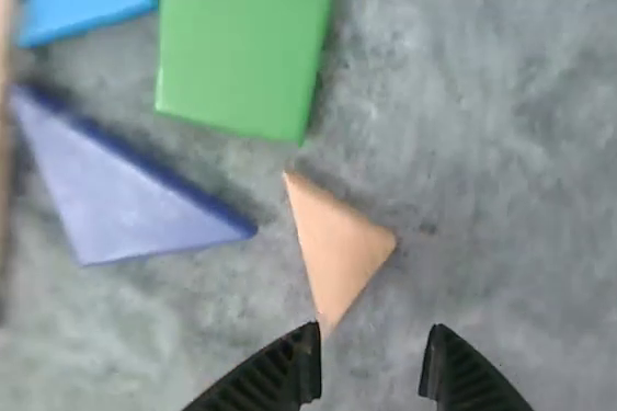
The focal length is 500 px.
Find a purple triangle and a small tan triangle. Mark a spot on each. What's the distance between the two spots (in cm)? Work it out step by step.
Purple triangle: pixel (121, 206), depth ≈ 12.5 cm
Small tan triangle: pixel (339, 246), depth ≈ 12.8 cm
Gap in the image plane ≈ 5.5 cm
Depth gap = 12.8 − 12.5 = 0.3 cm
Distance = √(gap in the image plane² + depth gap²) = √(5.5² + 0.3²) = 5.5 cm
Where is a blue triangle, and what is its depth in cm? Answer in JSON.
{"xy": [78, 14], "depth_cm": 10.6}
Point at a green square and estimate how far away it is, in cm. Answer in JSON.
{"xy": [242, 63], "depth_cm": 10.9}
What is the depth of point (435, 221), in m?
0.132
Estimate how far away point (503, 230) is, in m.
0.132
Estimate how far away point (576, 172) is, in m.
0.125
